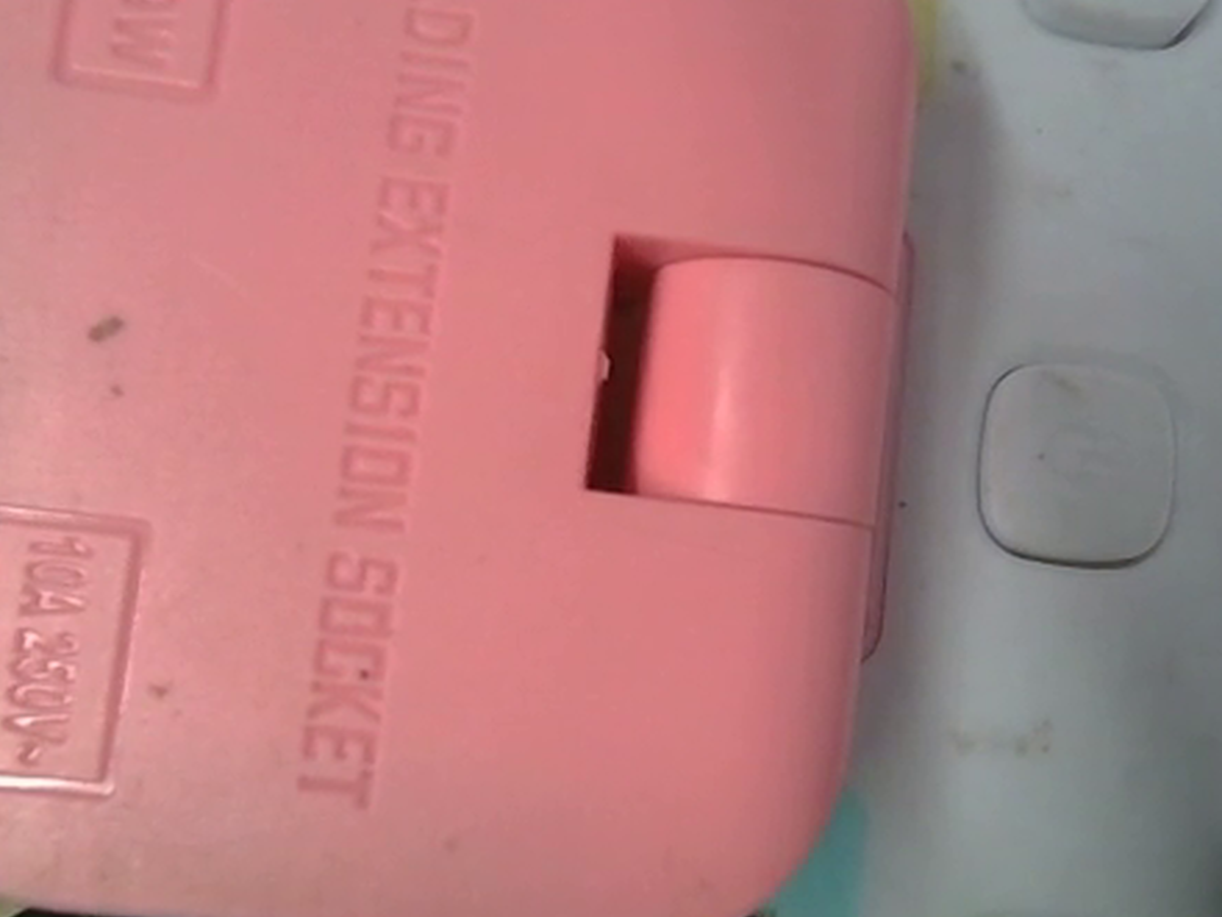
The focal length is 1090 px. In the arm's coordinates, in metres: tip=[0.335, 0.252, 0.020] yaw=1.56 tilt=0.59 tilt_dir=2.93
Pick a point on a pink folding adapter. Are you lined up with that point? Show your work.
Pink folding adapter: at (359, 354)
Going straight down, the gripper lands at: (729, 869)
Offset right in the picture ≈ -0.024 m
Offset up in the picture ≈ 0.035 m
Picture right, in the arm's axes = (cos(yaw), sin(yaw)) = (cos(1.56), sin(1.56)) = (0.011, 1.000)
Picture up, in the arm's axes = (-sin(yaw), cos(yaw)) = (-1.000, 0.011)
Move = offset right · picture right + offset up · picture up = -0.024 · (0.011, 1.000) + 0.035 · (-1.000, 0.011) = (-0.035, -0.024) m
New position = tip + move = (0.335, 0.252) + (-0.035, -0.024) = (0.300, 0.228) m
Distance to move = √((-0.035)² + (-0.024)²) = 0.042 m
Lined up (within 0.02 m)? 0.042 ≥ 0.02, so no
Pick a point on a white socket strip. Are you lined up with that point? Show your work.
White socket strip: at (1109, 659)
Going straight down, the gripper lands at: (729, 869)
Offset right in the picture ≈ 0.026 m
Offset up in the picture ≈ 0.018 m
Picture right, in the arm's axes = (cos(yaw), sin(yaw)) = (cos(1.56), sin(1.56)) = (0.011, 1.000)
Picture up, in the arm's axes = (-sin(yaw), cos(yaw)) = (-1.000, 0.011)
Move = offset right · picture right + offset up · picture up = 0.026 · (0.011, 1.000) + 0.018 · (-1.000, 0.011) = (-0.018, 0.026) m
New position = tip + move = (0.335, 0.252) + (-0.018, 0.026) = (0.317, 0.278) m
Distance to move = √((-0.018)² + 0.026²) = 0.032 m
Lined up (within 0.02 m)? 0.032 ≥ 0.02, so no
